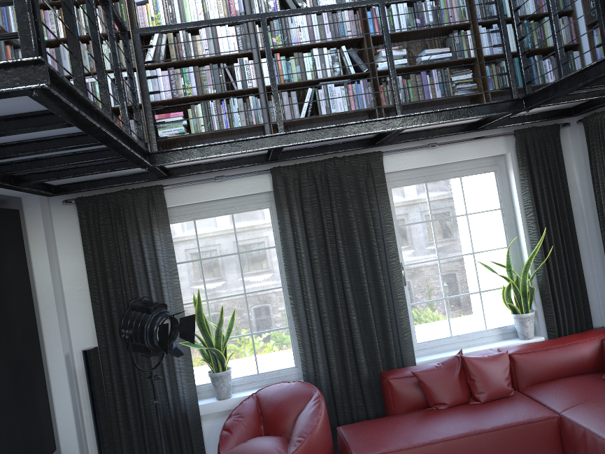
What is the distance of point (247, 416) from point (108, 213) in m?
1.90

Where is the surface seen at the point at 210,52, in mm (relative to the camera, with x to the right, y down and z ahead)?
(-714, -1363, 4803)

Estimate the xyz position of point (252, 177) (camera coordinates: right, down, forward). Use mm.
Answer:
(-413, -409, 5088)

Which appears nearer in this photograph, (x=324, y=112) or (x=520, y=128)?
(x=324, y=112)

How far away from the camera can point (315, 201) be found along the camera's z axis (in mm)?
5054

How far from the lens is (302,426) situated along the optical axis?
14.2ft

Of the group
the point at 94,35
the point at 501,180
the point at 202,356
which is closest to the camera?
the point at 94,35

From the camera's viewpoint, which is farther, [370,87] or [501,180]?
[501,180]

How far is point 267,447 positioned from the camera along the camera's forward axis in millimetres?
4251

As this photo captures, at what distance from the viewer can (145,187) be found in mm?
4913

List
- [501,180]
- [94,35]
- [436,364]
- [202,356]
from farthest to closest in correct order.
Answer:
[501,180]
[202,356]
[436,364]
[94,35]

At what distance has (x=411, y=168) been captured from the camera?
5.24 meters

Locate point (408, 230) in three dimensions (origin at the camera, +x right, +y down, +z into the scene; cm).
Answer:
(92, 3, 536)

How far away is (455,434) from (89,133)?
9.90 feet

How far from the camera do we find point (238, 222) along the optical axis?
5.22 meters

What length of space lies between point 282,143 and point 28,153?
1704mm

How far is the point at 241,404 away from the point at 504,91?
3.29 metres

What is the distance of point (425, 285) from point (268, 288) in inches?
53.6

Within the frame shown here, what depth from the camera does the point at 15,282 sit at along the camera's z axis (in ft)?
14.0

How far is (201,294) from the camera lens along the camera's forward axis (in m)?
5.18

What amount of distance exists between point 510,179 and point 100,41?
3.70 m

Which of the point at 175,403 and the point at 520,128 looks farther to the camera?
the point at 520,128

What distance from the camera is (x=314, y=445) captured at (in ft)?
13.9
